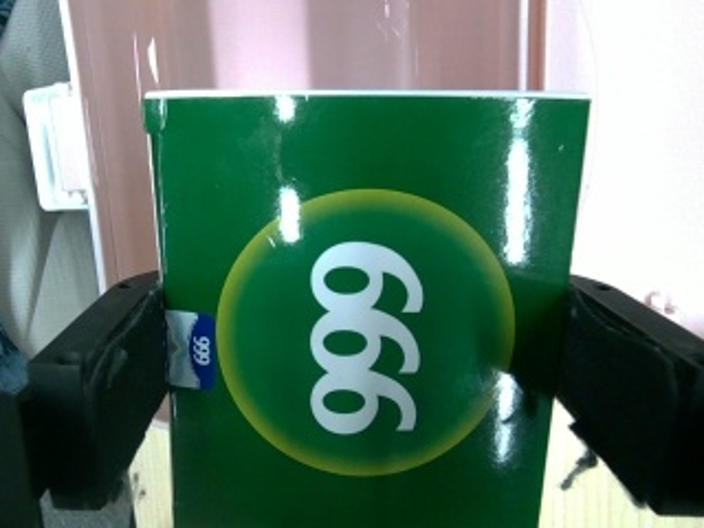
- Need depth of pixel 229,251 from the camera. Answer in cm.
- Roughly 8.2 cm
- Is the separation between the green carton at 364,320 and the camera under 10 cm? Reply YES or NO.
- YES
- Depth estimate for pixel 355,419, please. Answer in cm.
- Roughly 8.8 cm
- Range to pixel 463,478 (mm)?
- Roughly 91 mm
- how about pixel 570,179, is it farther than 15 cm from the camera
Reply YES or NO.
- NO
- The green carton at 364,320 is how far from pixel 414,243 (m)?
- Roughly 0.016 m
